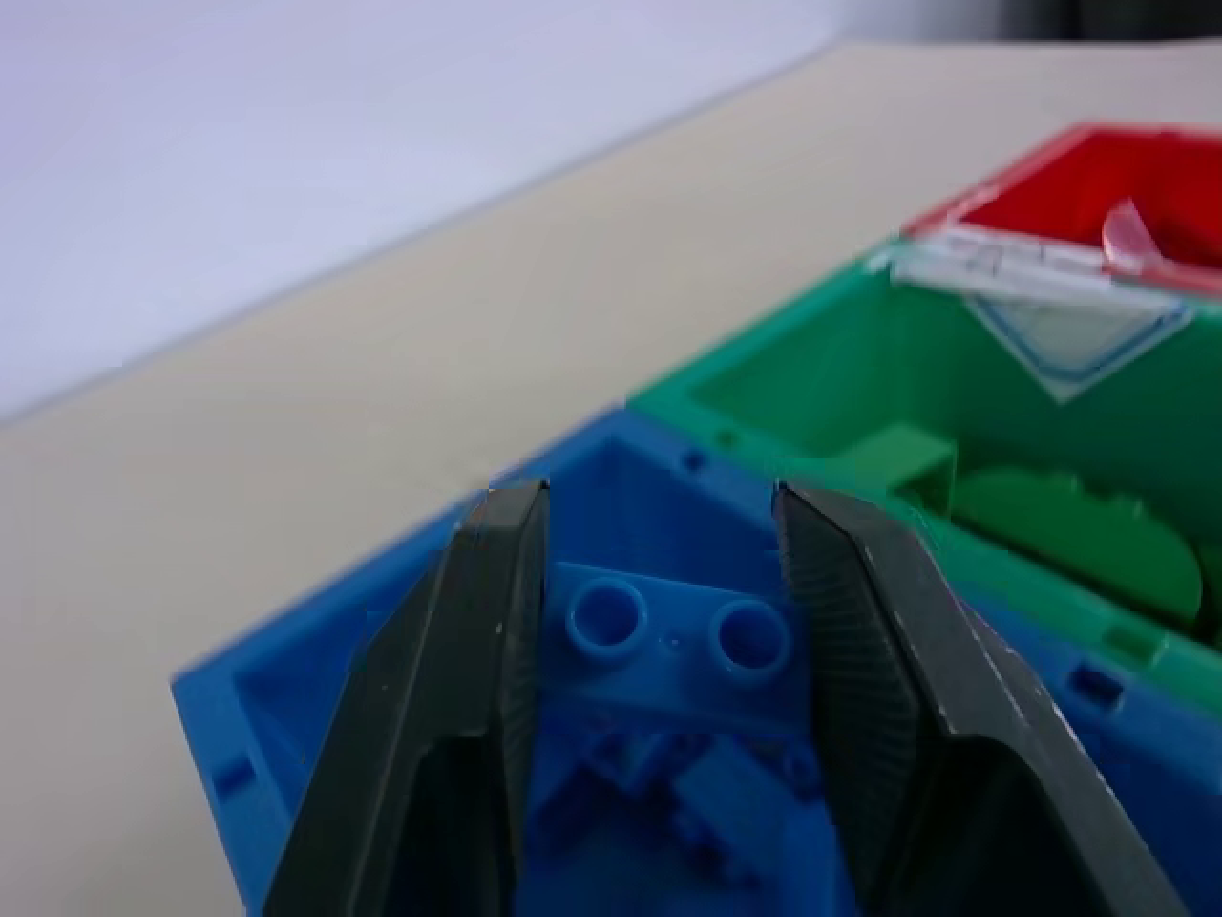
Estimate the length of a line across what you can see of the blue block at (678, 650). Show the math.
Actual size ≈ 1.6 cm
Edge pixels: (665, 727), (690, 586)
Apparent size = sqrt((690 - 665)^2 + (727 - 586)^2) = 143 px
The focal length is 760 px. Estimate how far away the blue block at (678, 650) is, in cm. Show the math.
Depth = focal length * actual size / apparent size = 760 * 1.6 / 143 = 8.5 cm
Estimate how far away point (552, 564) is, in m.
0.09
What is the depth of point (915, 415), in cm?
25.6
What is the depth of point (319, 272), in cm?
48.6
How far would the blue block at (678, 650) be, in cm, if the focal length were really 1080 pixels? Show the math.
Depth = focal length * actual size / apparent size = 1080 * 1.6 / 143 = 12.1 cm
